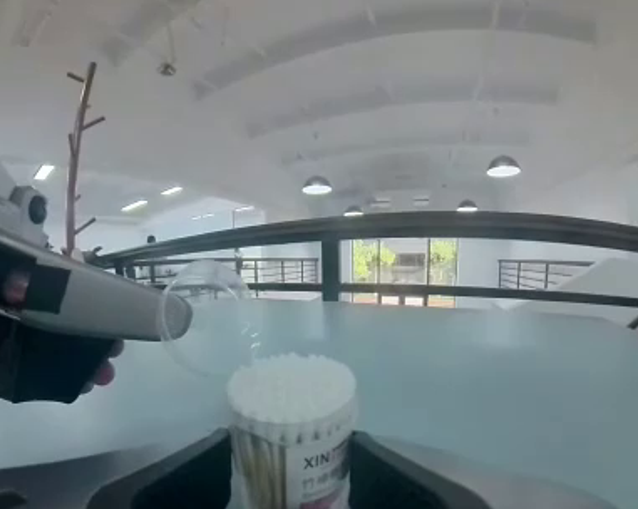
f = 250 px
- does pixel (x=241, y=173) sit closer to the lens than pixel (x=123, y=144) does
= No.
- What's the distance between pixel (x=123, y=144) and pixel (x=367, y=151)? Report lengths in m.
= 4.52
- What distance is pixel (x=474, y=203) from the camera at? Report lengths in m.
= 5.96
